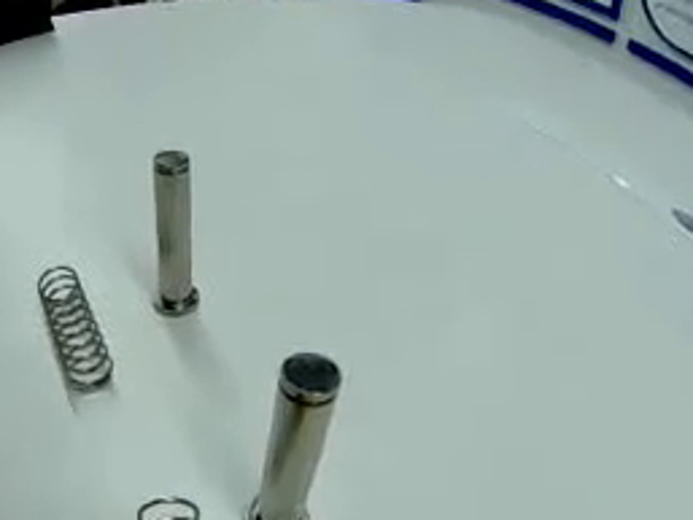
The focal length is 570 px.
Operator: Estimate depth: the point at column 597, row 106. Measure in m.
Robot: 0.617 m
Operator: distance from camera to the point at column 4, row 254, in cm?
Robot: 21.1 cm
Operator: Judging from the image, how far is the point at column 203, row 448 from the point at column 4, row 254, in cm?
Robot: 13.4 cm
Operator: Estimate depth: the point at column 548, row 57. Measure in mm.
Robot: 813 mm
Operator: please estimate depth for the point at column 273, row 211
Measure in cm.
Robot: 26.6 cm
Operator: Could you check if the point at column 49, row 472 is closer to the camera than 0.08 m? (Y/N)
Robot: N
